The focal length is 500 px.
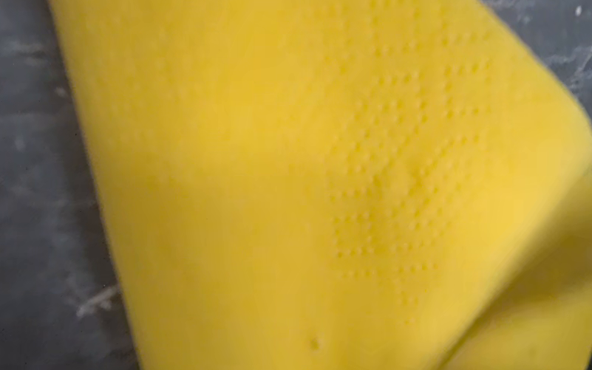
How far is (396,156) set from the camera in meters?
0.075

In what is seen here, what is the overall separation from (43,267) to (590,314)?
102 mm

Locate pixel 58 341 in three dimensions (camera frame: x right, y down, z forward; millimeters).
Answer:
(-33, 21, 72)

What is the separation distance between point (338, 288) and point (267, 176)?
2.0cm

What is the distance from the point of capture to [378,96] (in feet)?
0.241

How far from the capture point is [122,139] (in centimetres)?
7.1

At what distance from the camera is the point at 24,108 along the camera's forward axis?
0.070 metres

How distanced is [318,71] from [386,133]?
0.042 ft

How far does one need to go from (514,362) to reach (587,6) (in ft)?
0.298

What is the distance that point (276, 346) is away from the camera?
77 mm

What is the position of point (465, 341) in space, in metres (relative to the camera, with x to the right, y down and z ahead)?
(0.032, 0.028, 0.088)

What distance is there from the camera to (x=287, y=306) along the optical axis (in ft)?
0.251

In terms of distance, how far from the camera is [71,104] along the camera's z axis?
72 mm

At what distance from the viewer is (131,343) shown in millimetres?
77

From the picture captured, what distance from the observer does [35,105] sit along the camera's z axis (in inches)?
2.76

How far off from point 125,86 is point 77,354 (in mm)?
36

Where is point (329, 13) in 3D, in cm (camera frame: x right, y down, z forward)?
(0.5, -2.2, 7.2)
